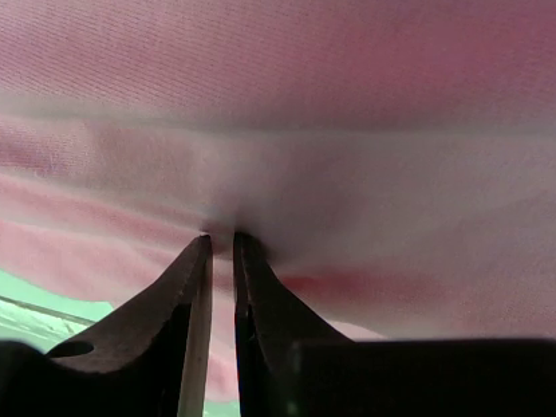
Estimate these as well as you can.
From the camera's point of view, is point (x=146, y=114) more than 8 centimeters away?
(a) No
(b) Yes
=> (b) Yes
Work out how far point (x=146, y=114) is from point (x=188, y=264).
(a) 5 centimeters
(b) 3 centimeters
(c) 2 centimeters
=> (b) 3 centimeters
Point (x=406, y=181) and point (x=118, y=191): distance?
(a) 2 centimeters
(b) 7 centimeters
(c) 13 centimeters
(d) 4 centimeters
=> (b) 7 centimeters
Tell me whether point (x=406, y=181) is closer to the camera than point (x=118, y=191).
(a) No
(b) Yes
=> (b) Yes
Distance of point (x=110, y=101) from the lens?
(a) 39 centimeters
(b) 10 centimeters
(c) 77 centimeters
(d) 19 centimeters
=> (b) 10 centimeters
